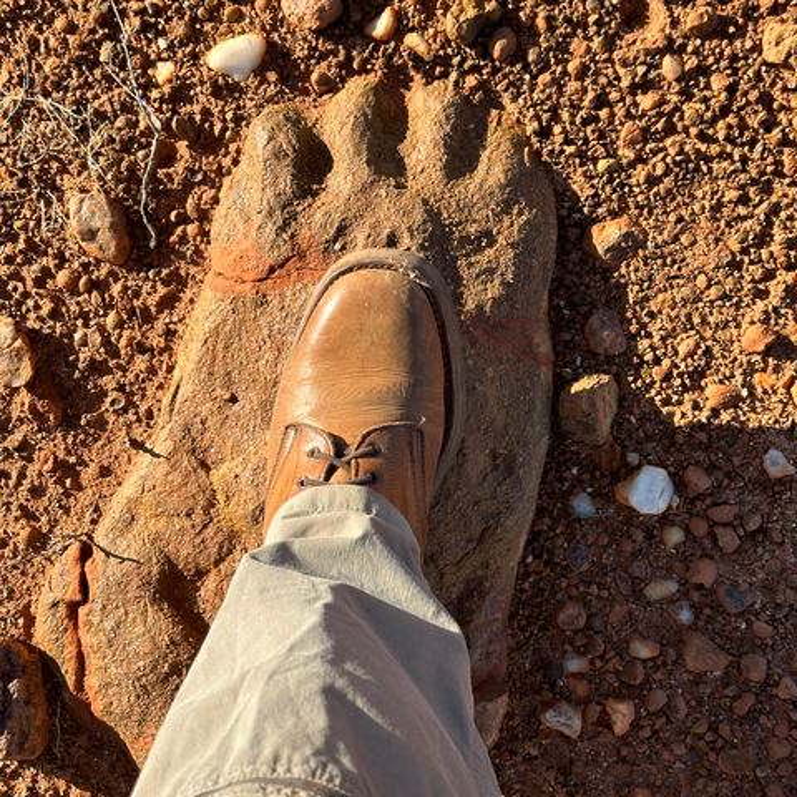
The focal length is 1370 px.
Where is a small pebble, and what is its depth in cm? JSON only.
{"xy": [590, 409], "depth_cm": 83.0}
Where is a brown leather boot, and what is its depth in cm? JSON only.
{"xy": [371, 386], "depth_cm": 83.2}
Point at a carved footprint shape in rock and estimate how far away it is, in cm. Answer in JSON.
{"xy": [241, 357], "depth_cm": 85.8}
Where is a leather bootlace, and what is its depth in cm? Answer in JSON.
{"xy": [341, 464], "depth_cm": 80.3}
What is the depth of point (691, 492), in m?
0.833
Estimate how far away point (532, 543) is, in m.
0.857
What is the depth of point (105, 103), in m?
0.868
